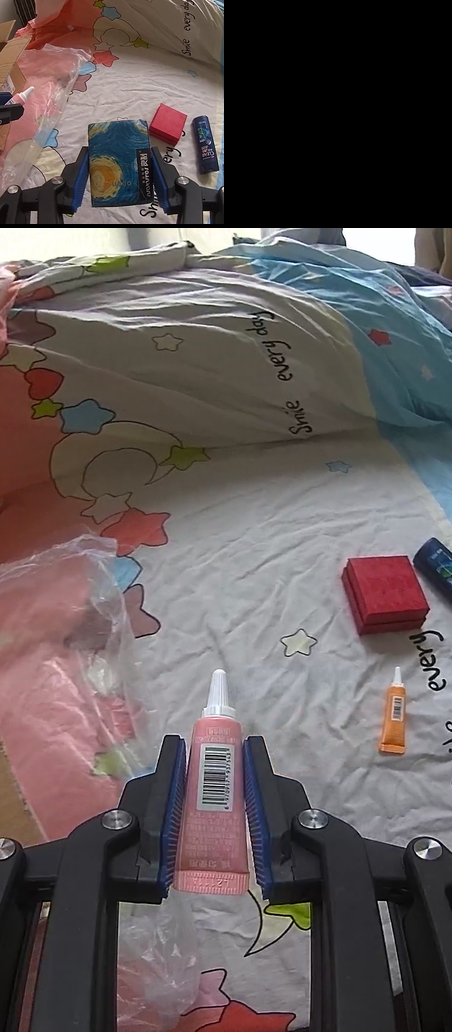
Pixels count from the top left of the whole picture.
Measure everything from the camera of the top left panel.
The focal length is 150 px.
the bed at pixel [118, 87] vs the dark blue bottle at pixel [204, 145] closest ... the dark blue bottle
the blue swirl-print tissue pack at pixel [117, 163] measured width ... 1.7 inches
